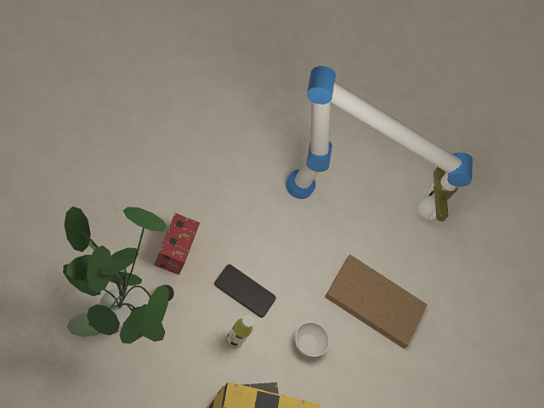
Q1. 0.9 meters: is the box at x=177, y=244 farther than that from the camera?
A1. yes

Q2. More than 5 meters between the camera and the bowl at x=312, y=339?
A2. no

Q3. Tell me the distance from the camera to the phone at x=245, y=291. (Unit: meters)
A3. Roughly 2.2 meters.

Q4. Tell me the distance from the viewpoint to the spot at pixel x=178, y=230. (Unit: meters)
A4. Looks like 2.1 meters.

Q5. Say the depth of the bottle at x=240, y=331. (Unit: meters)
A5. 2.0 meters from the camera.

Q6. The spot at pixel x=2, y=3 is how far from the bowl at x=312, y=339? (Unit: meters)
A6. Roughly 1.3 meters.

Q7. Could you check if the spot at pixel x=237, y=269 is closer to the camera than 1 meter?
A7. no

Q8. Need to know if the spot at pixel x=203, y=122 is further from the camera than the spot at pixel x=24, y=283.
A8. yes

